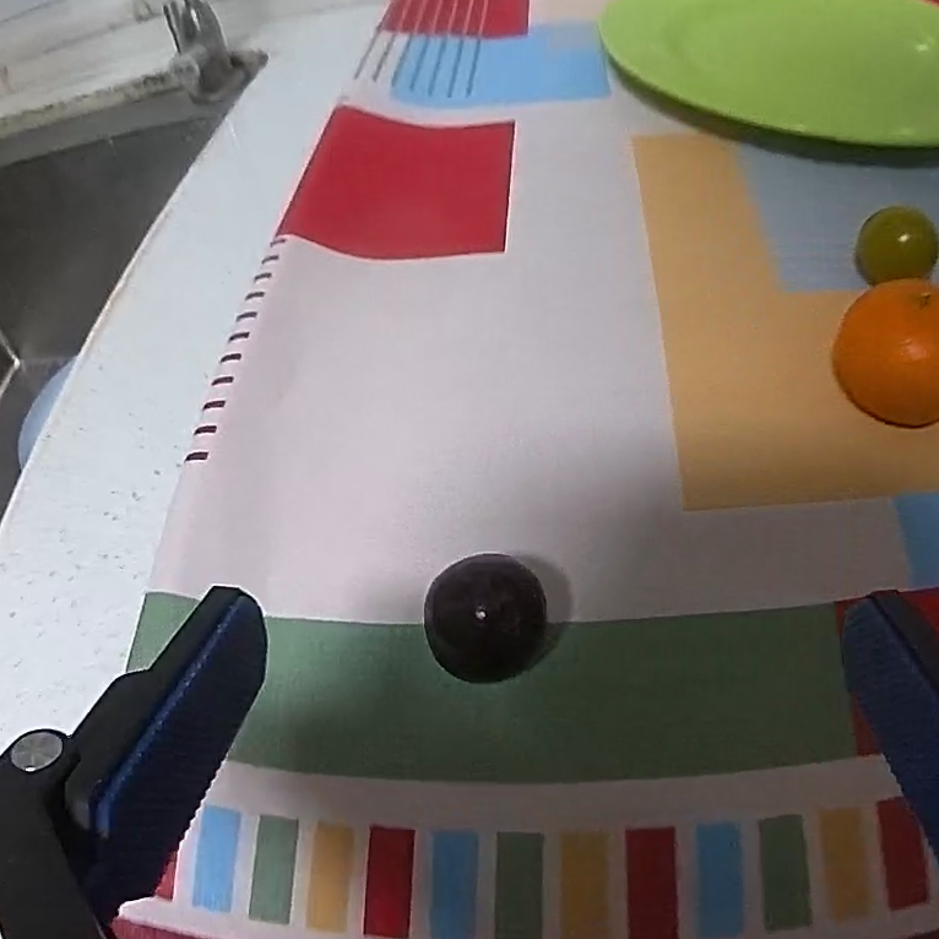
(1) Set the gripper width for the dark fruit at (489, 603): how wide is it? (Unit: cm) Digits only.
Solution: 2.5
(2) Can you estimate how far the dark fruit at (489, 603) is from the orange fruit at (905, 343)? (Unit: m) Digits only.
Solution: 0.121
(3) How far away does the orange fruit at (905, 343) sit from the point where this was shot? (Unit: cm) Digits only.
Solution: 17.9
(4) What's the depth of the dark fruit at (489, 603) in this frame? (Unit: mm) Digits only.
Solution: 148
